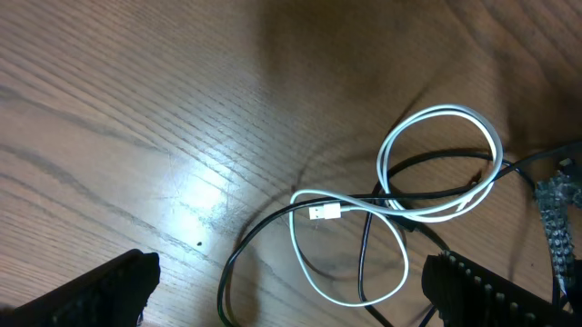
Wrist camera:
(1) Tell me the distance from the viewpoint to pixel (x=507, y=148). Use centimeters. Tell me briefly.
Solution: The image puts pixel (x=507, y=148) at a depth of 24.1cm.
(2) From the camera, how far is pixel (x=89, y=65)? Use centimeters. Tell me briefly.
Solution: The camera is separated from pixel (x=89, y=65) by 20.7cm.
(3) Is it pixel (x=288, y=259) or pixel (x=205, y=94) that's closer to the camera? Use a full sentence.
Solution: For pixel (x=288, y=259) versus pixel (x=205, y=94), closer to the camera is pixel (x=205, y=94).
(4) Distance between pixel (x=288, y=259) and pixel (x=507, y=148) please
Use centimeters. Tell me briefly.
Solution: Pixel (x=288, y=259) and pixel (x=507, y=148) are 20.6cm apart.
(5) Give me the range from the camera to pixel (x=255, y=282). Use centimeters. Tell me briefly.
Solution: From the lens, pixel (x=255, y=282) is about 26.8cm away.
